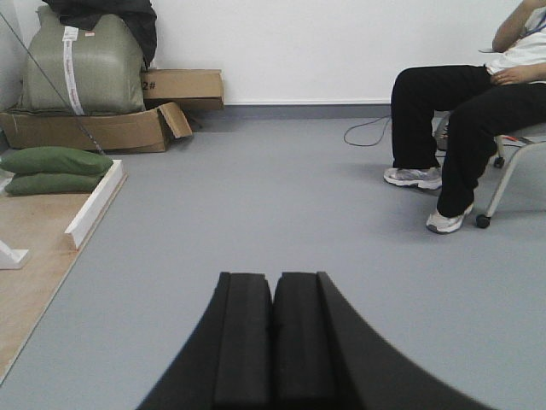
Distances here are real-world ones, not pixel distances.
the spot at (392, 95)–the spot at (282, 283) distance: 6.5 ft
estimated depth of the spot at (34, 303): 4.5 ft
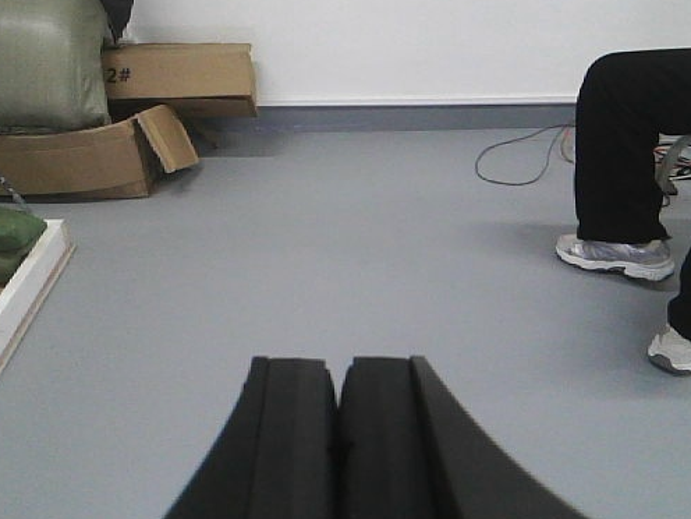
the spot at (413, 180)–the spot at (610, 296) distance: 2.6 ft
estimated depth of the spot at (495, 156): 8.1 ft
